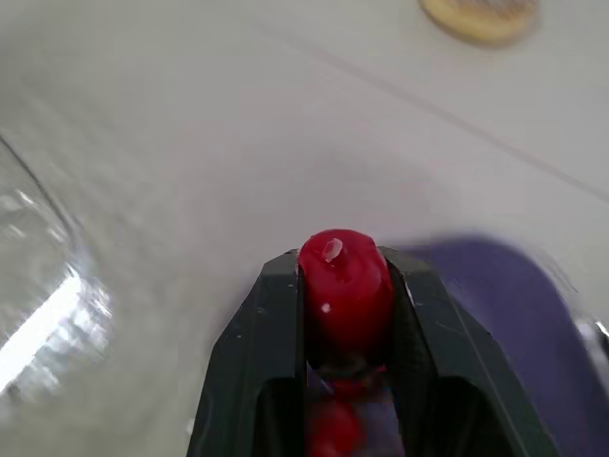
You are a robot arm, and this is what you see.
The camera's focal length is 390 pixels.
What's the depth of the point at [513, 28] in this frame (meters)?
0.285 meters.
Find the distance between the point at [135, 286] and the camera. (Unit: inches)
8.7 inches.
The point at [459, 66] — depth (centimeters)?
29.8 centimeters.
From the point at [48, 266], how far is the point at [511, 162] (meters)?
0.305 meters.
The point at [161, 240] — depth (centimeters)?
23.2 centimeters.
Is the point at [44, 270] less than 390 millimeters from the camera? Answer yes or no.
Yes.
